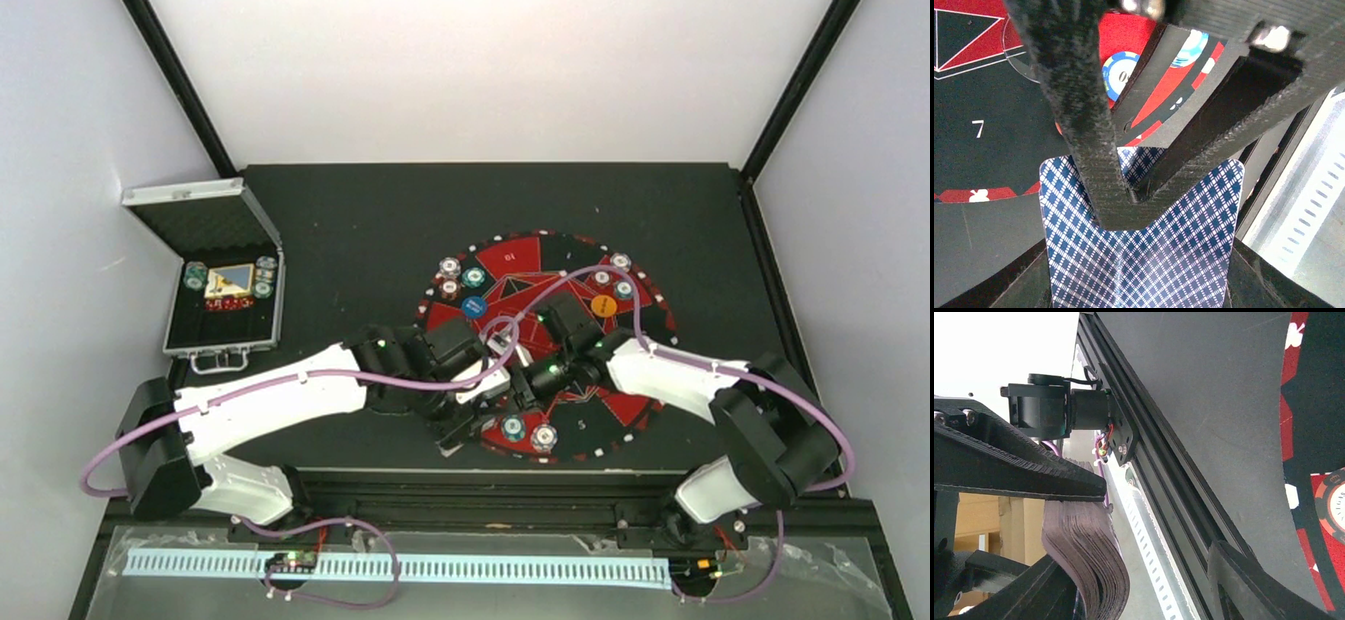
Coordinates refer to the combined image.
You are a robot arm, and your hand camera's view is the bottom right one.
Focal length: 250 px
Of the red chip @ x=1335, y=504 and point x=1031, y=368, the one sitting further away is point x=1031, y=368.
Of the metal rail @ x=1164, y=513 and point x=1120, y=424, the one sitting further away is point x=1120, y=424.
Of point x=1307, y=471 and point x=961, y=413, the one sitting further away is point x=1307, y=471.
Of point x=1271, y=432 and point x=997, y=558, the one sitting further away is point x=1271, y=432.
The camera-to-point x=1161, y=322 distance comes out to 0.276 metres.
